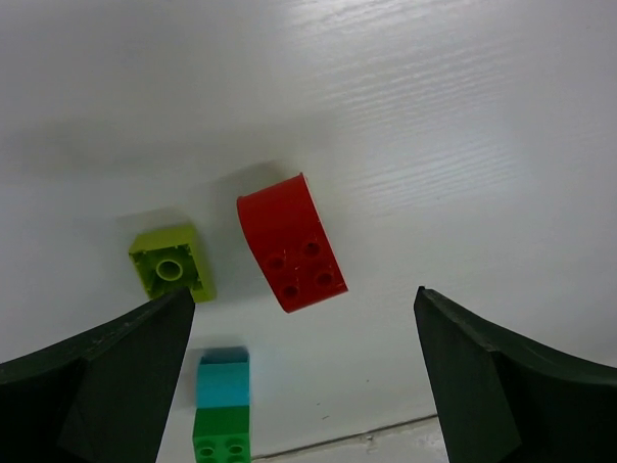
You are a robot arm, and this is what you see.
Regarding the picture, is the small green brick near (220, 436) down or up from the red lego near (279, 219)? down
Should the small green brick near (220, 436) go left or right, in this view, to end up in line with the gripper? right
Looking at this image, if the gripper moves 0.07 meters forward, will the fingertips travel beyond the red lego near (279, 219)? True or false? True.
